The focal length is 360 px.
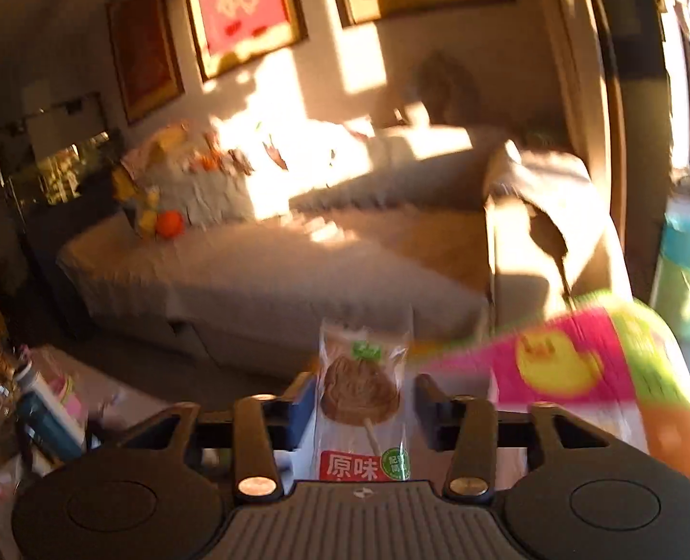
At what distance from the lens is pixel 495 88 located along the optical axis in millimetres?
1158

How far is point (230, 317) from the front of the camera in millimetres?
1138

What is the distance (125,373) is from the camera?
1527 mm

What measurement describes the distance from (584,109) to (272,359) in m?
1.228

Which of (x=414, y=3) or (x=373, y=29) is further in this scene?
(x=373, y=29)

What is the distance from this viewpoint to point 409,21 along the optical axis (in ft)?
3.841

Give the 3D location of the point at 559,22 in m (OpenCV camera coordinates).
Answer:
(0.586, -0.741, 0.674)

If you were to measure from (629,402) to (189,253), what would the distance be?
60.82 inches

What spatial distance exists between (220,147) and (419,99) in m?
1.006

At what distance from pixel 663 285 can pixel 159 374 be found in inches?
84.05

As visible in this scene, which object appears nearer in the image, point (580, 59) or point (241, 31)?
point (580, 59)

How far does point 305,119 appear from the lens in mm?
1604

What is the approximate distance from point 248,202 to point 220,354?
2.475 ft

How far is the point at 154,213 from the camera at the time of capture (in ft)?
6.189

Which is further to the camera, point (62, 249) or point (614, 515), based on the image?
point (62, 249)

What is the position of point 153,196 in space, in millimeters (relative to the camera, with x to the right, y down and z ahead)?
(-1143, -506, 1886)

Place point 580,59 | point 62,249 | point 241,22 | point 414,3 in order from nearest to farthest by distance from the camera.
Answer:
point 580,59
point 414,3
point 241,22
point 62,249

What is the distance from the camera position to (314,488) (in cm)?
5.5

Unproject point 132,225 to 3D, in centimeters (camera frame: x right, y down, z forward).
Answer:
(-137.4, -36.2, 201.1)

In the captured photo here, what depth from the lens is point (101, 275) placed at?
5.259ft

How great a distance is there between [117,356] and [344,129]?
1664 millimetres

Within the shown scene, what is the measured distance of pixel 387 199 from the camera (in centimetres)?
135.3

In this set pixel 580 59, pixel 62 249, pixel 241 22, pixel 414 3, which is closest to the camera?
pixel 580 59
